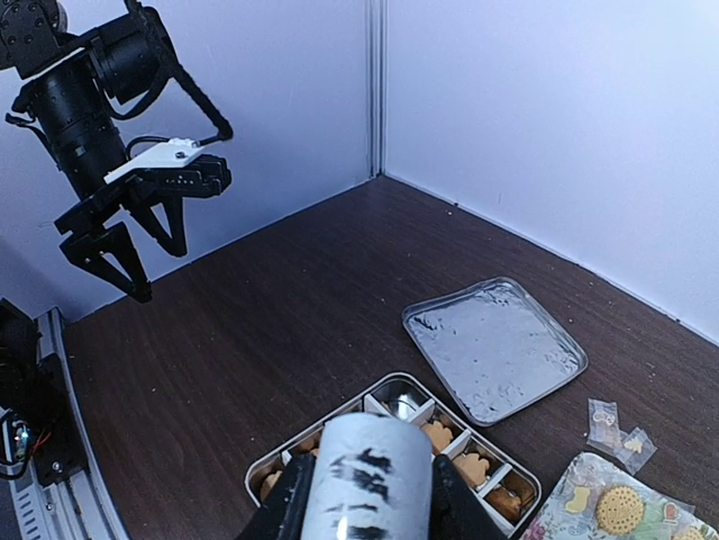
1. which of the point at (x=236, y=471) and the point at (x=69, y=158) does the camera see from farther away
the point at (x=236, y=471)
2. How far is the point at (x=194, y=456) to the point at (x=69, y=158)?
~29.9 cm
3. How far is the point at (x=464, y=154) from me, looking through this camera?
~68.2 cm
